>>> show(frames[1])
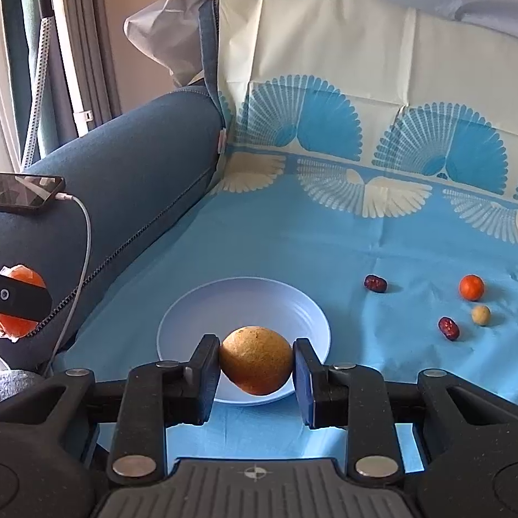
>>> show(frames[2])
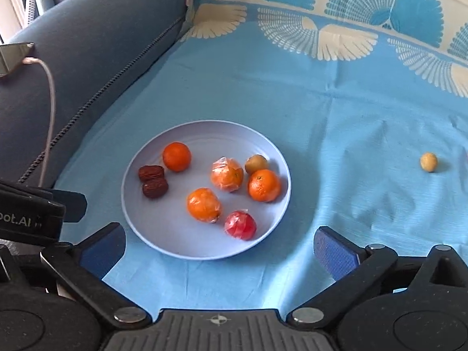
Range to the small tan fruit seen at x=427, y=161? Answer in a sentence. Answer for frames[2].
The small tan fruit seen at x=427, y=161 sits 338 millimeters from the camera.

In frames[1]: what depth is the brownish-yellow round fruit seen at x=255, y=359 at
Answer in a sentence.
The brownish-yellow round fruit seen at x=255, y=359 sits 124 millimeters from the camera.

